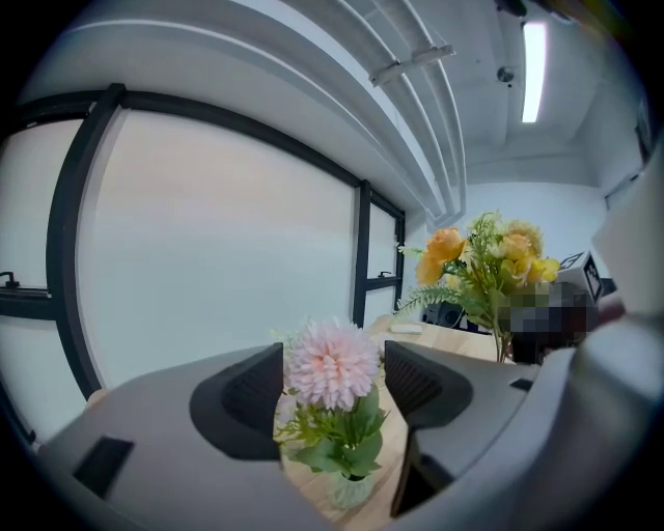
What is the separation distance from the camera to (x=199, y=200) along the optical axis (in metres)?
0.533

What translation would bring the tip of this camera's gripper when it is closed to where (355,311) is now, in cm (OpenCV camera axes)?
(18.7, 32.8, 115.4)

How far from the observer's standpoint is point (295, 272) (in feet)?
2.987

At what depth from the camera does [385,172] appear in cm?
106.3

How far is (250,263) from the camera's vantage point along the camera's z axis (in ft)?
2.371

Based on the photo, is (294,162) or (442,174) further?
(442,174)

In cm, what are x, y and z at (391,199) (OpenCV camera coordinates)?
(63.7, -70.8, 153.8)

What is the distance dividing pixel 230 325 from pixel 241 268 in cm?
28.5

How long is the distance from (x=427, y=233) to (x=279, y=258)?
1890mm

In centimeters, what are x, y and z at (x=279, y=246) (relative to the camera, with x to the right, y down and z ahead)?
(-28.6, -10.8, 83.1)

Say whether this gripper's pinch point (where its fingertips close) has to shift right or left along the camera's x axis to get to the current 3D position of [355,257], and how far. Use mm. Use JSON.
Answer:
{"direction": "right", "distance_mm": 185}

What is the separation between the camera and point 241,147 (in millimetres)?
620

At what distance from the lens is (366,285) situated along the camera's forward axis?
1.318m

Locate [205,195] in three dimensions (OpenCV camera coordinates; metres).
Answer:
(-0.556, -0.312, 0.549)

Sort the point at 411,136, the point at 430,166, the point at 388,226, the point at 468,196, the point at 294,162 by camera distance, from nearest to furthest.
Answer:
1. the point at 294,162
2. the point at 411,136
3. the point at 430,166
4. the point at 388,226
5. the point at 468,196

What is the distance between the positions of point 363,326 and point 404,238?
3.939 feet

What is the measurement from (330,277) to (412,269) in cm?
121.6

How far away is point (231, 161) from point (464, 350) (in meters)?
1.369

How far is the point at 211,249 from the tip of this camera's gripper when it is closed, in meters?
0.734

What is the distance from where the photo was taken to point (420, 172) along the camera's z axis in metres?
1.289

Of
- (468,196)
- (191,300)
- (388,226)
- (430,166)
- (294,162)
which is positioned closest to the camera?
(191,300)

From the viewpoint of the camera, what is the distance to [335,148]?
851 millimetres

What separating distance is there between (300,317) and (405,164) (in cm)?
154.9

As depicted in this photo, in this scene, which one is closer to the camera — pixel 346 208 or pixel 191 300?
pixel 191 300

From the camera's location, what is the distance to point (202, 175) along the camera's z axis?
0.523 meters

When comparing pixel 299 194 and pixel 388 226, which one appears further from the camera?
pixel 388 226

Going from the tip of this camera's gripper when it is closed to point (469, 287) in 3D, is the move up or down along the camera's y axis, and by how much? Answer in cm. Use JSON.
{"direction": "up", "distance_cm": 3.0}
